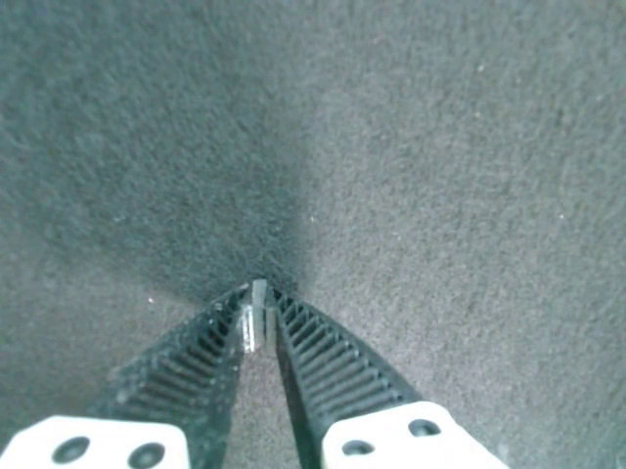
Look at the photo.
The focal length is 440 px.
Estimate the camera's range to the dark table cover at (440, 147). Use inches. No need to be exact.

Close to 5 inches.

If I'm looking through this camera, how far away is the point at (321, 57), in inches? No need to be exact.

Maybe 5 inches.

How far are the point at (444, 99) and the point at (437, 275) from each other, in inches? No need to be exact.

About 2 inches apart.

Is it more than 10 inches from the camera to the point at (437, 275)? True or false?

false

Not the pixel distance, the real one: how far is the dark table cover at (440, 147) from the point at (5, 142), in inches? No need to be exact.

Somewhere around 6 inches.

For this image, determine the depth of the point at (390, 400). Use inches. No need to be exact.

I'd estimate 4 inches.

Q: distance between the point at (390, 400) and the point at (479, 132), in inches? No need to be exact.

Looks like 3 inches.

